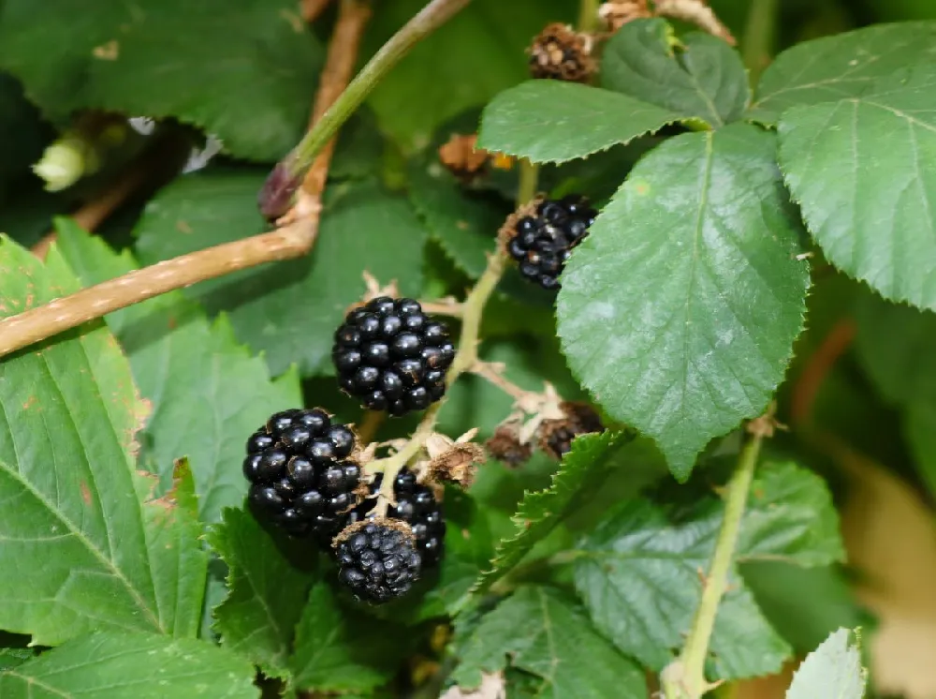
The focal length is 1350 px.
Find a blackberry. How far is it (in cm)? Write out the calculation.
Location: (302, 472)
Edge pixels: (291, 410), (313, 533)
Size in the image = √((313 - 291)² + (533 - 410)²) = 125 px
Real size ≈ 1.9 cm
Depth = focal length × real size / size in the image = 1350 × 1.9 / 125 = 20.5 cm
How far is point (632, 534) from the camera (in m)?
0.24
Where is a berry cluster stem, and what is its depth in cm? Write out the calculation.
Location: (460, 356)
Edge pixels: (378, 516), (535, 168)
Size in the image = √((535 - 378)² + (516 - 168)²) = 382 px
Real size ≈ 6.7 cm
Depth = focal length × real size / size in the image = 1350 × 6.7 / 382 = 23.7 cm
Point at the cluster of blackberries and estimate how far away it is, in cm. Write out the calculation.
Location: (341, 503)
Edge pixels: (255, 432), (427, 567)
Size in the image = √((427 - 255)² + (567 - 432)²) = 219 px
Real size ≈ 3.4 cm
Depth = focal length × real size / size in the image = 1350 × 3.4 / 219 = 21.0 cm
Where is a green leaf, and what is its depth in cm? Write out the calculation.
Location: (689, 290)
Edge pixels: (672, 470), (728, 127)
Size in the image = √((728 - 672)² + (470 - 127)²) = 348 px
Real size ≈ 5.4 cm
Depth = focal length × real size / size in the image = 1350 × 5.4 / 348 = 20.9 cm
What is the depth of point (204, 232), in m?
0.27
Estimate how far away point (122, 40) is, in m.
0.28
